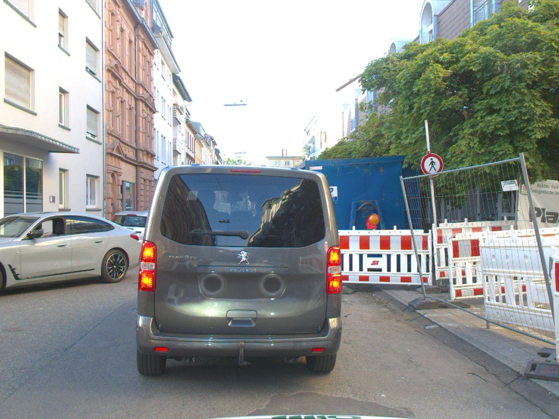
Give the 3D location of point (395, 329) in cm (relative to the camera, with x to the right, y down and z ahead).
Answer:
(155, 152, 750)

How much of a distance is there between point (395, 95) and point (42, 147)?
1145 centimetres

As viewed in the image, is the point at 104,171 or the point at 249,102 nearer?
the point at 104,171

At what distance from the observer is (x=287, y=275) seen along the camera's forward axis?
4.78 meters

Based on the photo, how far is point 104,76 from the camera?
26277mm

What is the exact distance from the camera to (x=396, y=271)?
1242 cm

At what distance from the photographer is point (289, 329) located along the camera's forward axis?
188 inches

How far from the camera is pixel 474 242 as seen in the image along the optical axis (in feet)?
28.9

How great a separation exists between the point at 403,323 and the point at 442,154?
579 cm

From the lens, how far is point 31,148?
58.0ft

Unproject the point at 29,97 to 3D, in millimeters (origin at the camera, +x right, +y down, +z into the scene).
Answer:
(-7939, -3395, 18031)

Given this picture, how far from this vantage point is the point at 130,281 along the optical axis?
1205cm

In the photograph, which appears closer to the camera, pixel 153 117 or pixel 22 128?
pixel 22 128

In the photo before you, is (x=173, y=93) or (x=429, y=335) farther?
(x=173, y=93)

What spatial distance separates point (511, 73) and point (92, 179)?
2035 centimetres

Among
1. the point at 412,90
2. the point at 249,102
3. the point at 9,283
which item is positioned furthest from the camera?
the point at 249,102

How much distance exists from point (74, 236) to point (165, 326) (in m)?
7.11

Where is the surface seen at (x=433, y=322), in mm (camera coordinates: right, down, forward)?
(2131, 1487, 7792)

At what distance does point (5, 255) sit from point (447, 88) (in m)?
9.31

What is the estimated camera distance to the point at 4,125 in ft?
51.7

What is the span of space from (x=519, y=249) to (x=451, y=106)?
4.09 meters

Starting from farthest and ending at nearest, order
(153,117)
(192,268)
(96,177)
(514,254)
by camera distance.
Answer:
(153,117) > (96,177) > (514,254) > (192,268)

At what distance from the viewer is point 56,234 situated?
1061cm
